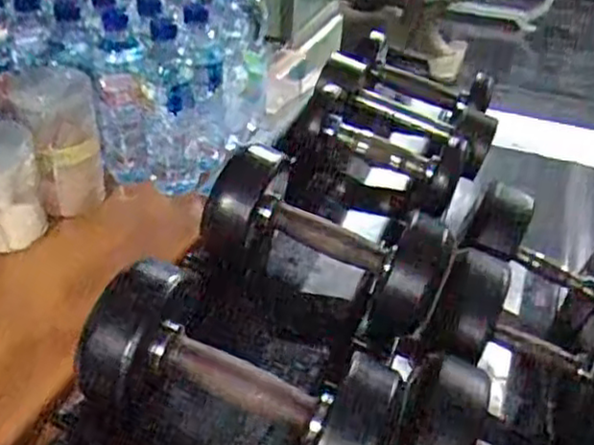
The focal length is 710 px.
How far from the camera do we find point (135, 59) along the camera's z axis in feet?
3.16

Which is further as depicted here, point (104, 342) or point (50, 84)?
point (50, 84)

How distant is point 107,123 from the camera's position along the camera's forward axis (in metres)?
0.96

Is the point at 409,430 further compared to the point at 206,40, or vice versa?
the point at 206,40

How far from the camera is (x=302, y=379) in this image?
2.069 ft

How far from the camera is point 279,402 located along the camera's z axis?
0.54 metres

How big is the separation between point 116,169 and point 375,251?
472mm

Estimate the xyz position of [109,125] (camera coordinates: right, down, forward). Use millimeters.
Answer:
(-253, -132, 960)

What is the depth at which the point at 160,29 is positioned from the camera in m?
0.93

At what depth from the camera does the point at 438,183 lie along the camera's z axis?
0.88 meters

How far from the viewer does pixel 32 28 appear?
3.198 ft

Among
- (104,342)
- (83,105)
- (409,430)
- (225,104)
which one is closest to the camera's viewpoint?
(104,342)

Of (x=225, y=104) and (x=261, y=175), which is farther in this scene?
(x=225, y=104)

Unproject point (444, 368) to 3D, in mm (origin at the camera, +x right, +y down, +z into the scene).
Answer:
(168, 166, 801)

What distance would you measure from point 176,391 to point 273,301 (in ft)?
0.69

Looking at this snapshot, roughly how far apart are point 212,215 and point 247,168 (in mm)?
59

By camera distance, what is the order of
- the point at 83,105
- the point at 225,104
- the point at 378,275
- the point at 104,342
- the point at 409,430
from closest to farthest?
the point at 104,342, the point at 378,275, the point at 409,430, the point at 83,105, the point at 225,104

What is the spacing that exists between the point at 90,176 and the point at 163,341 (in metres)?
0.41

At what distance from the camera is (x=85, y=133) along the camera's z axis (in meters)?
0.93

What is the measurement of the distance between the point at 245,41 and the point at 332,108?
23.9 cm

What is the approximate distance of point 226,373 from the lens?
54.8 cm

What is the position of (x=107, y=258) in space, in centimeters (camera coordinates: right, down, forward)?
(-22.3, 4.3, 83.9)

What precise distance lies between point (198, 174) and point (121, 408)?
0.54m
